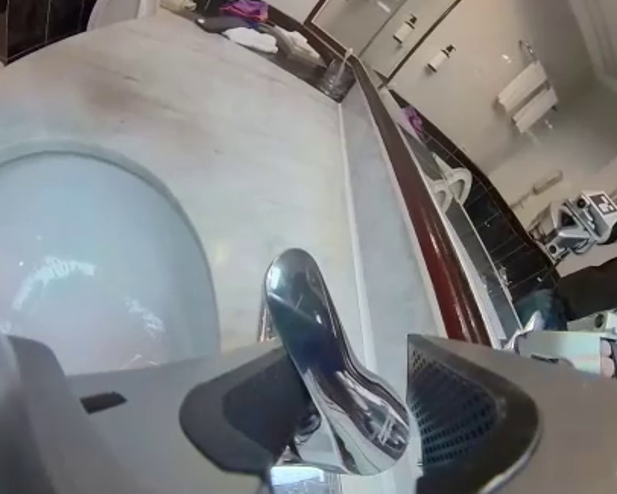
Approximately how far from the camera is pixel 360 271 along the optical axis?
294 mm

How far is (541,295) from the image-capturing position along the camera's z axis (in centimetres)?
46.9

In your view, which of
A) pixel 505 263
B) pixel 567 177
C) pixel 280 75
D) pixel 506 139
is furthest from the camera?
pixel 505 263

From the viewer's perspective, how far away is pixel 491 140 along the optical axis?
1126mm

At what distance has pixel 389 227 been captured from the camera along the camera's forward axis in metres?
0.268

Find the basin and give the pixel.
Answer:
(72, 263)

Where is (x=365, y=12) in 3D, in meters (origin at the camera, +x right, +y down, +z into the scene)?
(0.214, -1.132, 0.750)

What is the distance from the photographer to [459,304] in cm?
15.5

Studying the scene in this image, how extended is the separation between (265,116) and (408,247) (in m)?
0.353

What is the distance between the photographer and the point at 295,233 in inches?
11.29

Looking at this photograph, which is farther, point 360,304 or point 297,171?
point 297,171

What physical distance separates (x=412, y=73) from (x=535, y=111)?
2.889 ft

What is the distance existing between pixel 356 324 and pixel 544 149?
184.5 centimetres

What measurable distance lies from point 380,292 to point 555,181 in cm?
167.9

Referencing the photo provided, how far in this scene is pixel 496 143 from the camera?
1137 millimetres

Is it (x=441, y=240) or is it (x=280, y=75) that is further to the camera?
(x=280, y=75)

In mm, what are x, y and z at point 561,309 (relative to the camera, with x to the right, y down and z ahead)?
(689, 212, 399)

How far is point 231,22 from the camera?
0.506 meters
